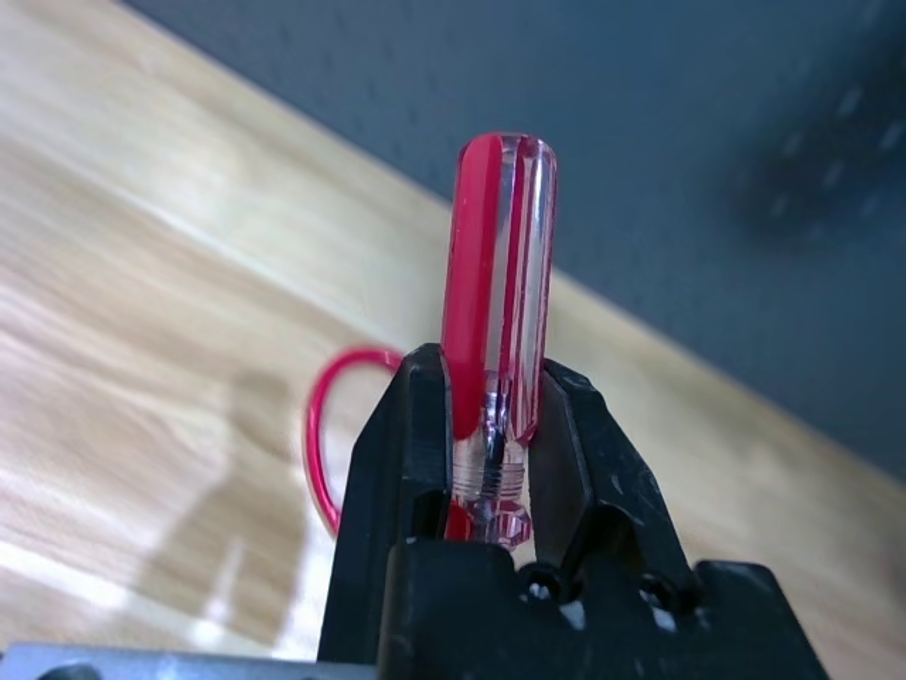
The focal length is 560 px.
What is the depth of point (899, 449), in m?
0.395
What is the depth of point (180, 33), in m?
0.274
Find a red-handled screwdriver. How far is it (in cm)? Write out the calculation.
Position in the image: (496, 284)
Edge pixels: (443, 335), (544, 343)
Size in the image = √((544 − 443)² + (343 − 335)²) = 101 px
True size ≈ 2.2 cm
Distance = focal length × true size / size in the image = 560 × 2.2 / 101 = 12.2 cm
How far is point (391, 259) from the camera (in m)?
0.288
